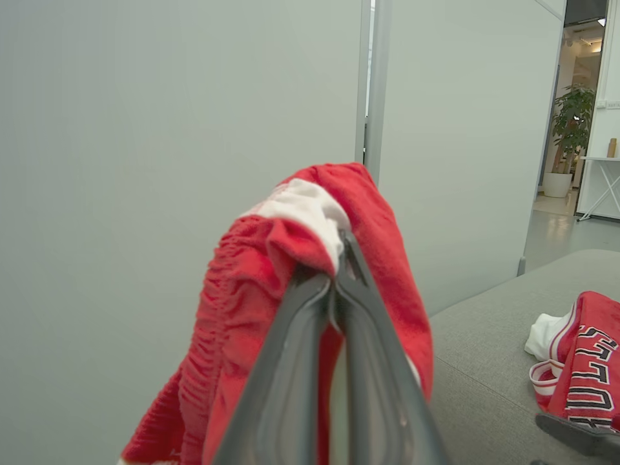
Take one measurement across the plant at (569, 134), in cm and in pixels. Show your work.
Actual size ≈ 113.0 cm
Endpoints: (564, 173), (577, 84)
Apparent size = √((577 - 564)² + (173 - 84)²) = 90 px
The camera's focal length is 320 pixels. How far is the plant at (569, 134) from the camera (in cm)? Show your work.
Depth = focal length × actual size / apparent size = 320 × 113.0 / 90 = 401.8 cm
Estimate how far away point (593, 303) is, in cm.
45.8
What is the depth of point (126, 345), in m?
0.534
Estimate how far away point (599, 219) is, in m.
3.628
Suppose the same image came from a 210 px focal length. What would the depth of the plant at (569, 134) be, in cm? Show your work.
Depth = focal length × actual size / apparent size = 210 × 113.0 / 90 = 263.7 cm
